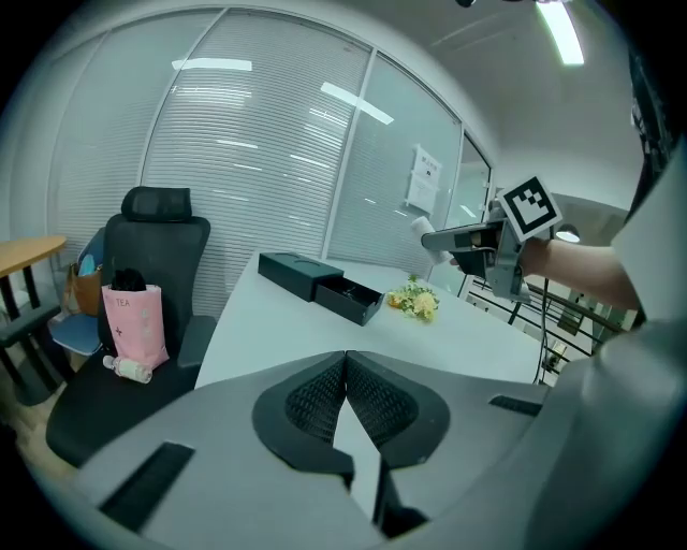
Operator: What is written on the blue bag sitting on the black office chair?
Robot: The bag is pink, and it says "TEA".
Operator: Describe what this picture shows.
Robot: A wide-angle view from a gripper shows a white table with a dark open box and yellow flowers, a black office chair holding a pink bag, and another gripper held by a person's arm in front of glass walls with blinds.
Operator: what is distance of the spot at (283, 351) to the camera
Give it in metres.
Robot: 0.229
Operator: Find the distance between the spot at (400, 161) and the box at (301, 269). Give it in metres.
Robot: 1.149
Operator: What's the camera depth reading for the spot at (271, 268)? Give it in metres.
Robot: 0.470
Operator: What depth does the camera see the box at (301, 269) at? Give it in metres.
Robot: 0.426
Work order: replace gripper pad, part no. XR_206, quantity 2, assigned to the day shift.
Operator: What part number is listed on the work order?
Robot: The part number listed is XR_206.
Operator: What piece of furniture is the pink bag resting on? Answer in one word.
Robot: Chair
